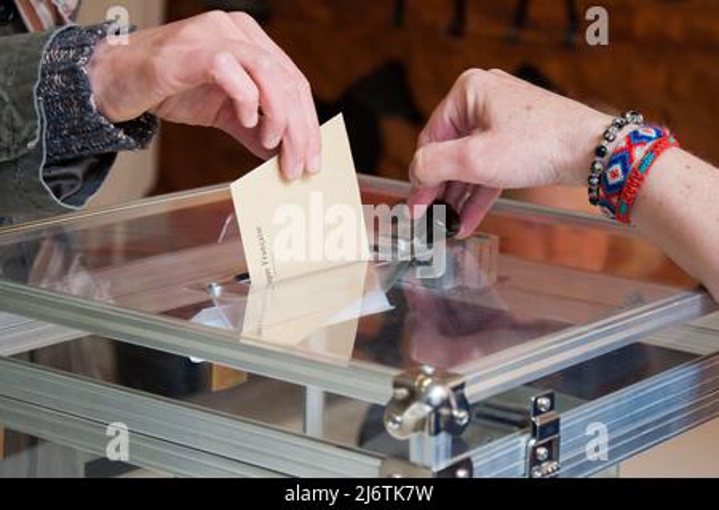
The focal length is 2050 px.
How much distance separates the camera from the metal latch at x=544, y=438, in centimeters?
It's roughly 106.8 cm from the lens.
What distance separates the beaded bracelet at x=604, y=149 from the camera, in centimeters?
The depth is 129.3 cm.
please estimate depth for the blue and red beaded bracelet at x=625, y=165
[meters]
About 1.284 m from the camera.
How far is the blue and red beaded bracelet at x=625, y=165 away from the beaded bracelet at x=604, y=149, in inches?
Straight line: 0.7 in.
